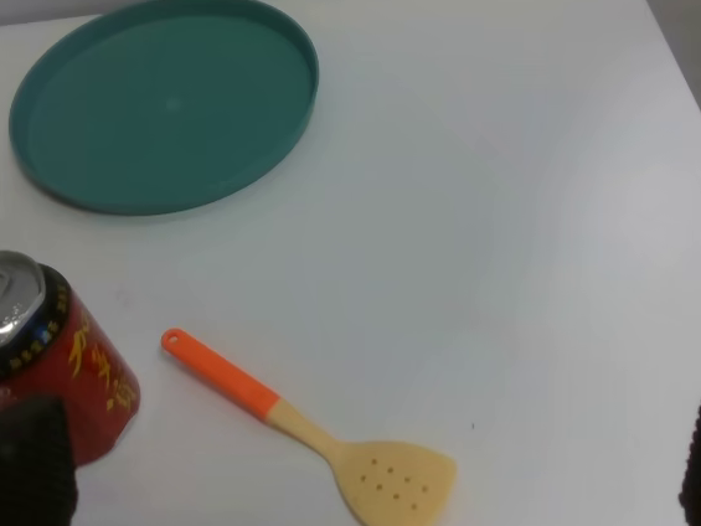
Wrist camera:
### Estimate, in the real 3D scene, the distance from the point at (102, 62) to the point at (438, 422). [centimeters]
Roughly 39.3 centimeters.

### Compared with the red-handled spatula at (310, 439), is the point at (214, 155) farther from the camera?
Yep.

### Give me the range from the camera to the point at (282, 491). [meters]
Roughly 0.382 meters.

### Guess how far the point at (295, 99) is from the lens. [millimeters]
Roughly 556 millimeters.

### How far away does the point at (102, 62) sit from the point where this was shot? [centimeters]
Roughly 59.7 centimeters.

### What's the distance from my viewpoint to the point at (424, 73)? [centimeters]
Roughly 57.3 centimeters.

